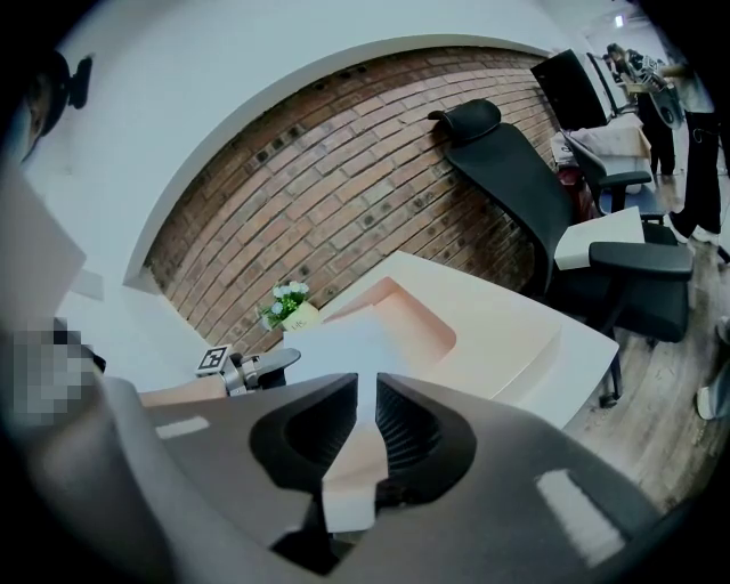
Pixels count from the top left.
Please give distance of the point at <301, 395> from the point at <419, 367>. (in inches) A rough figure will do. Reply in plain English. 6 inches or so.
Which is more close to camera, the point at <499, 168> or the point at <446, 146>? Reply in plain English. The point at <499, 168>, it seems.
What distance is there between the point at <335, 244> and the point at <250, 330>? (in inches) A rough figure will do. Reply in plain English. 19 inches or so.
How far back from the lens is the point at <256, 202>? (in inches) A rough figure will do. Reply in plain English. It's 20 inches away.
Find how much deeper the point at <250, 330> is than the point at <301, 395> in this image. (in inches) A rough figure will do. Reply in plain English. Close to 22 inches.
Would you say the point at <335, 244> sits under 50 inches away from the camera? (Y/N) Y
Give the depth of the point at <419, 367> relative to the camera. (in inches) A rough figure will do. Reply in plain English. That's 8 inches.
Judging from the image, how far is the point at <499, 168> from the point at <446, 146>? (in inches) A rough figure will do. Reply in plain English. Estimated: 10 inches.
